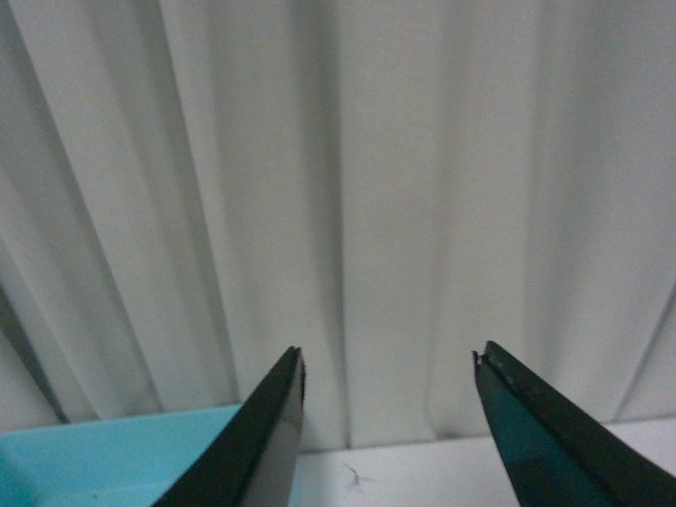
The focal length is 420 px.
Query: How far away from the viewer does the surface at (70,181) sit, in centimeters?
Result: 32.5
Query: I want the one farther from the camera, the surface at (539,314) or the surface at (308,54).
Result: surface at (539,314)
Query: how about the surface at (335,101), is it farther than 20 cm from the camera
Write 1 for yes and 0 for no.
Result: 1
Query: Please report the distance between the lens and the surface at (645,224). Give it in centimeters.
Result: 33.7
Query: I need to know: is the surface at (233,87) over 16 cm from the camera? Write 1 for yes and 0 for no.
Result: 1
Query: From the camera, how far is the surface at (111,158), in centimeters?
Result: 30.1
